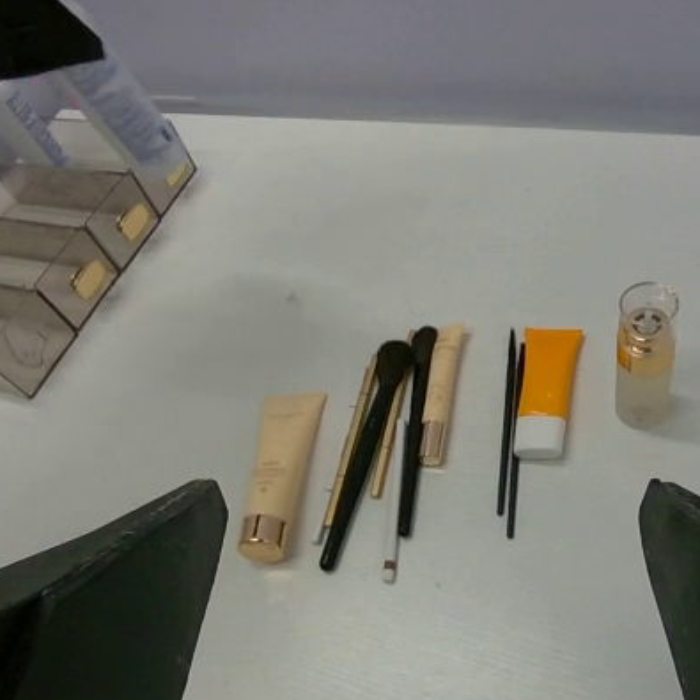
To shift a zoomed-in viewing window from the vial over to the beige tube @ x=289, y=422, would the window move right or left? left
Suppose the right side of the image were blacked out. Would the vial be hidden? yes
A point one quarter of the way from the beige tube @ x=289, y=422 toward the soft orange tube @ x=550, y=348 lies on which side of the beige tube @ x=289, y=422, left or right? right
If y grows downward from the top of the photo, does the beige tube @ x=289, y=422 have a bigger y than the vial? yes
